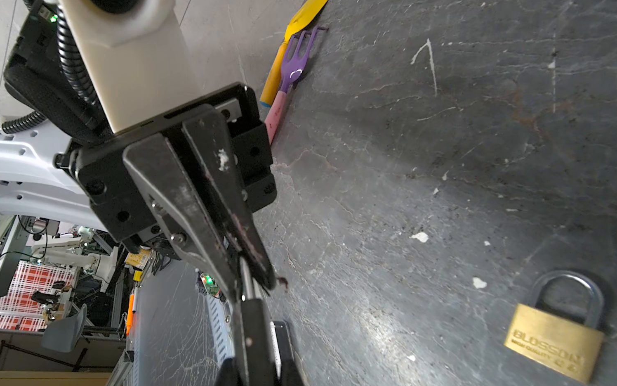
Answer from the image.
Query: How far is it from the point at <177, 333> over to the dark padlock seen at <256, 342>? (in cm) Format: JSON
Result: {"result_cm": 53.7}
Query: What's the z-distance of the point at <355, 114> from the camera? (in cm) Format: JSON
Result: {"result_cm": 36.2}
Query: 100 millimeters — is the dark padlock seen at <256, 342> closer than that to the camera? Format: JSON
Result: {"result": true}
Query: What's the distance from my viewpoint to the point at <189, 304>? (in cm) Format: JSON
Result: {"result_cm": 50.3}
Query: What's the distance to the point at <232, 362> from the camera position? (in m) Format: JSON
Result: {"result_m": 0.081}
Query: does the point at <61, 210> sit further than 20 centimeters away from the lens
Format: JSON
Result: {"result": true}
